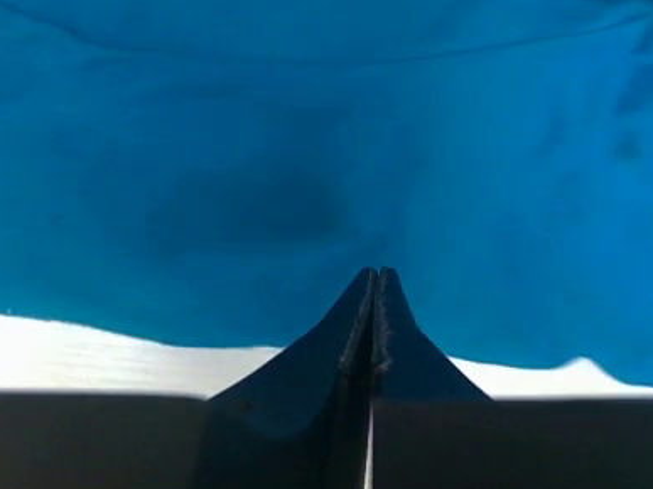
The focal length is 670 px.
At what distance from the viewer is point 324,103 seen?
6.61 inches

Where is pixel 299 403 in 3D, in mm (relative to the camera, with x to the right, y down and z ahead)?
(-3, 18, 77)

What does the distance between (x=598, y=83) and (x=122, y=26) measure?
0.133 metres

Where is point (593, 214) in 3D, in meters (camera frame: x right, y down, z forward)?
(0.086, -0.009, 0.206)

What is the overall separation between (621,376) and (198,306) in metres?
0.154

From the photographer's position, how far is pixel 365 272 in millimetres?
144

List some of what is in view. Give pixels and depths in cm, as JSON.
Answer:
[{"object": "blue t-shirt", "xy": [402, 48], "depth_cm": 16.9}]

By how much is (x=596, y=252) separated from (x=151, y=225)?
0.139 metres

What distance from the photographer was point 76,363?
18.6 cm

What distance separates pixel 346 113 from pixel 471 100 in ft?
0.122

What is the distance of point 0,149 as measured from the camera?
0.152 meters

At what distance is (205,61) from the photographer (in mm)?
157

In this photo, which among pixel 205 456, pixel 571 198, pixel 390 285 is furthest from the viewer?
pixel 571 198

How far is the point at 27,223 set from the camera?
15.9 cm

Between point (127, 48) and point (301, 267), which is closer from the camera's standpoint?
point (127, 48)

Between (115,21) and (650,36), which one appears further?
(650,36)

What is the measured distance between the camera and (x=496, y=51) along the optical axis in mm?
177

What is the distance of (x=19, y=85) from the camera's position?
0.149 meters
